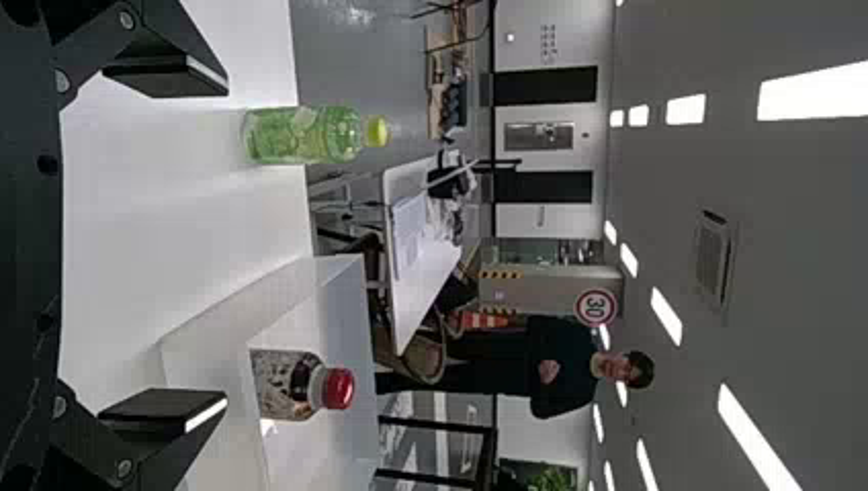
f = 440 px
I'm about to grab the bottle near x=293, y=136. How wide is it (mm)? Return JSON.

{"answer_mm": 56}

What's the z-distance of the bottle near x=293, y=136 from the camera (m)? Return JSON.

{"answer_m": 0.466}

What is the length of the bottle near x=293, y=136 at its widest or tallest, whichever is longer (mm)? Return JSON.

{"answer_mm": 156}

